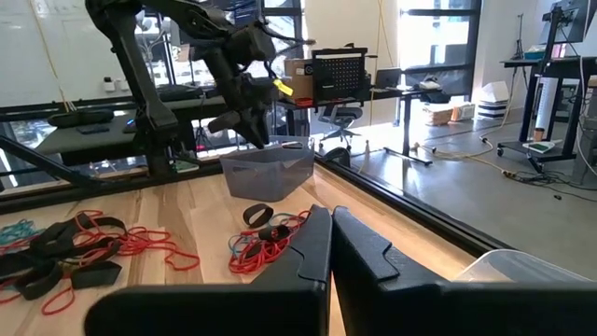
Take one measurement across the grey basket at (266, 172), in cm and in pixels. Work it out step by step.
Real span ≈ 19.6 cm
Opposite edges: (229, 188), (313, 153)
Span in the image = √((313 - 229)² + (188 - 153)²) = 91 px
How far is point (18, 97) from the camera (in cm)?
249.4
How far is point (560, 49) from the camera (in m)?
2.965
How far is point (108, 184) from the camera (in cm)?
66.3
